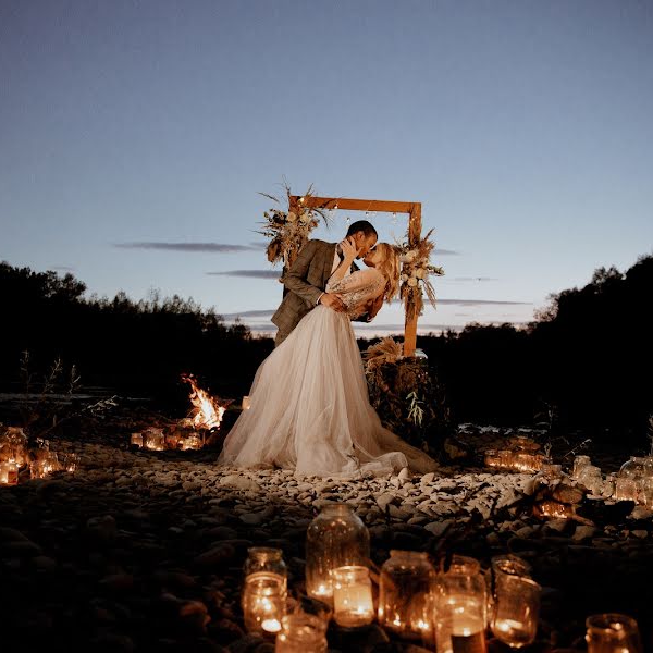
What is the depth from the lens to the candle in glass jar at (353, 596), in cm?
257.4
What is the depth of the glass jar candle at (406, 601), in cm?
249.6
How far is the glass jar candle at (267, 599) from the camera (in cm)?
252.0
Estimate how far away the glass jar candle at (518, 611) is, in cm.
239.1
